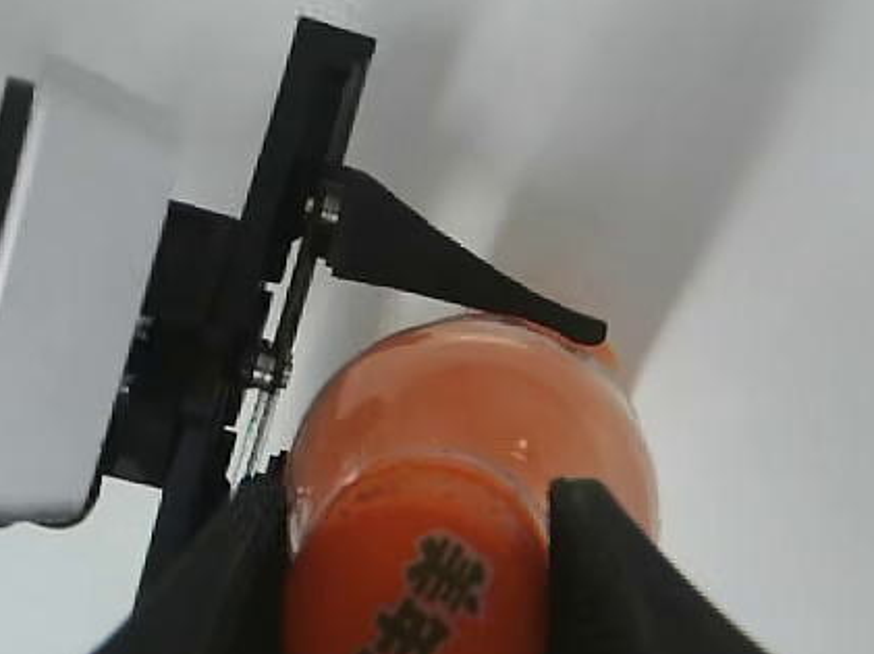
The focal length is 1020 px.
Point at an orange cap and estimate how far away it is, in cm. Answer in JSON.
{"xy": [416, 598], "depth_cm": 10.4}
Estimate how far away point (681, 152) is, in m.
0.32
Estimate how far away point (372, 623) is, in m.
0.10
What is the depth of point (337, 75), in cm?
23.3
